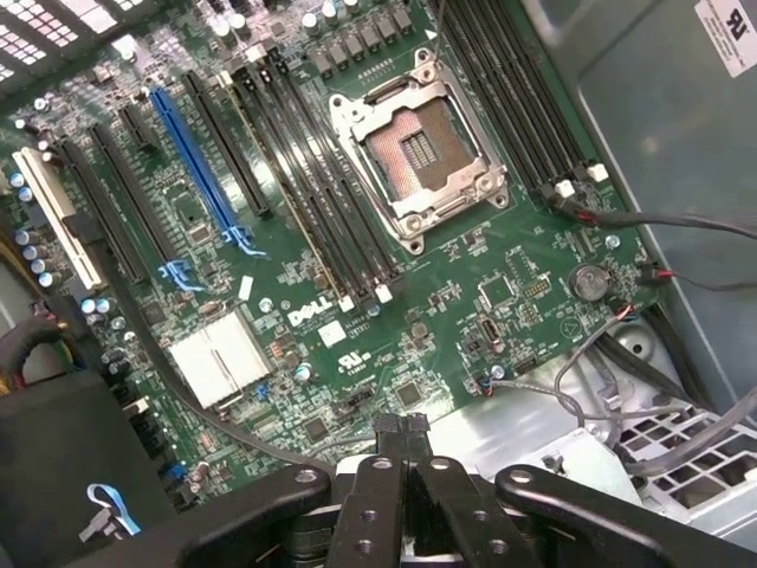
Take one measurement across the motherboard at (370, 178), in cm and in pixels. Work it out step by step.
True span ≈ 30.7 cm
Opposite edges: (91, 327), (558, 79)
Apparent span = √((558 − 91)² + (327 − 79)²) = 529 px
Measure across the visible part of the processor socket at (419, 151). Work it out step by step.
True span ≈ 8.5 cm
Opposite edges: (383, 84), (454, 215)
Apparent span = √((454 − 383)² + (215 − 84)²) = 149 px
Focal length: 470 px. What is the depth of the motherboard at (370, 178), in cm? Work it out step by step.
Depth = focal length × true span / apparent span = 470 × 30.7 / 529 = 27.3 cm
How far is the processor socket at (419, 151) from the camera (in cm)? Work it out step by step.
Depth = focal length × true span / apparent span = 470 × 8.5 / 149 = 26.8 cm
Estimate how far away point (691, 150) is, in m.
0.206
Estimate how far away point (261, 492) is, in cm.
9.4
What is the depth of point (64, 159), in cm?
26.1
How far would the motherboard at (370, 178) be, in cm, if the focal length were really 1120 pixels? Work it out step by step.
Depth = focal length × true span / apparent span = 1120 × 30.7 / 529 = 65.0 cm
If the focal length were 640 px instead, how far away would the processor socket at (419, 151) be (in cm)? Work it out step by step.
Depth = focal length × true span / apparent span = 640 × 8.5 / 149 = 36.5 cm
